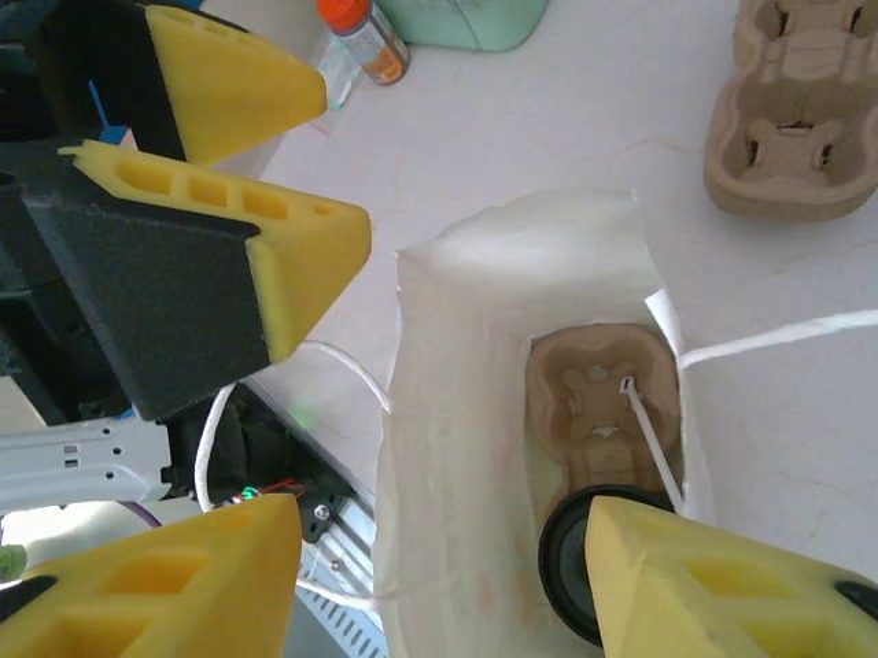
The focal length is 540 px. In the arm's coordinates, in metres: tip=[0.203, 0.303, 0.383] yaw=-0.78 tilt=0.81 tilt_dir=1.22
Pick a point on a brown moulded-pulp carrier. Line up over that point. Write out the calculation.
Brown moulded-pulp carrier: at (604, 391)
Where the gripper would land: (626, 482)
Error right in the picture ≈ -0.015 m
Error up in the picture ≈ 0.071 m
Picture right, in the arm's axes = (cos(yaw), sin(yaw)) = (cos(-0.78), sin(-0.78)) = (0.711, -0.703)
Picture up, in the arm's axes = (-sin(yaw), cos(yaw)) = (0.703, 0.711)
Move = error right × picture right + error up × picture up = -0.015 × (0.711, -0.703) + 0.071 × (0.703, 0.711) = (0.039, 0.061) m
Goal = tip + move = (0.203, 0.303) + (0.039, 0.061) = (0.242, 0.364) m
Length of the move = √(0.039² + 0.061²) = 0.072 m
Lined up before the move (within 0.02 m)? 0.072 ≥ 0.02, so no
